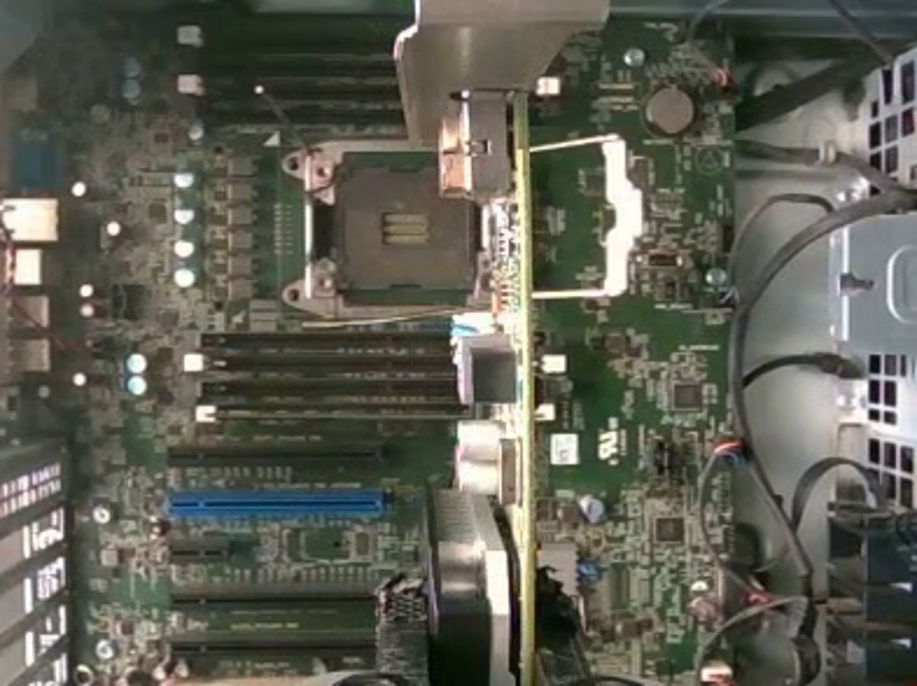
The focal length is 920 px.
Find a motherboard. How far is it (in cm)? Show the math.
Location: (262, 311)
Endpoints: (24, 373), (722, 355)
Size in the image = √((722 − 24)² + (373 − 355)²) = 698 px
Real size ≈ 29.4 cm
Depth = focal length × real size ÷ size in the image = 920 × 29.4 ÷ 698 = 38.8 cm
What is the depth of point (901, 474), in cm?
37.9
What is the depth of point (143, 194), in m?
0.388
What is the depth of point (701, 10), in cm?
38.2
